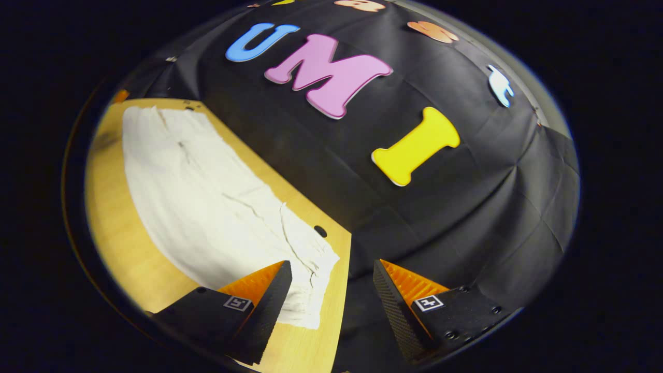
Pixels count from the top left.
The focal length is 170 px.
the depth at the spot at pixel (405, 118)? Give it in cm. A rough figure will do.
46 cm or so.

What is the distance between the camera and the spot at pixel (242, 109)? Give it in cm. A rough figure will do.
52 cm.

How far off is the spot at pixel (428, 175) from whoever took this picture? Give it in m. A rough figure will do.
Around 0.53 m.

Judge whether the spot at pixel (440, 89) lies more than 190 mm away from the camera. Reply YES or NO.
YES

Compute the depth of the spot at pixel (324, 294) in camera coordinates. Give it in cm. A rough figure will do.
30 cm or so.

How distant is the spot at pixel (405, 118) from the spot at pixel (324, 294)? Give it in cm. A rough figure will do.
I'd say 61 cm.

